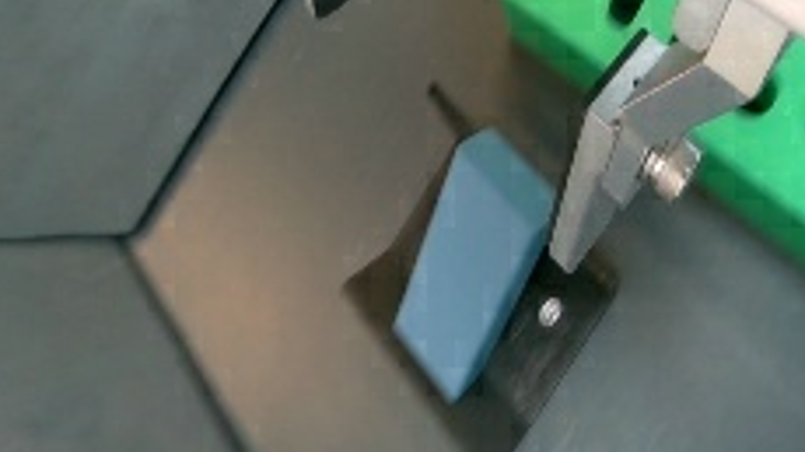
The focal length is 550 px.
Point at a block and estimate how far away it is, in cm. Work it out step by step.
Position in the image: (488, 233)
Endpoints: (421, 248), (522, 285)
Size in pixels = sqrt((522 - 421)**2 + (285 - 248)**2) = 108 px
Real size ~ 5.6 cm
Distance = focal length * real size / size in pixels = 550 * 5.6 / 108 = 28.5 cm
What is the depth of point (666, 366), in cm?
30.0
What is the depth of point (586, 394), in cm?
31.1
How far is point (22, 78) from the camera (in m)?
0.39
